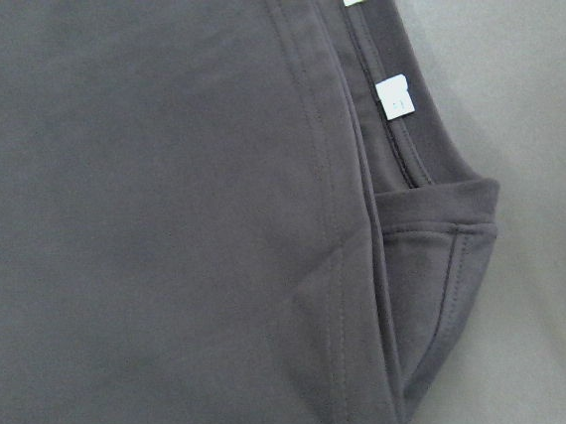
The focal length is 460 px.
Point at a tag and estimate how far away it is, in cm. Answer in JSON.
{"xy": [394, 96], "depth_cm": 20.3}
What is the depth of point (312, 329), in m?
0.190
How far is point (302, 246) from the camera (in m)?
0.202
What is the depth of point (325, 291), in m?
0.191
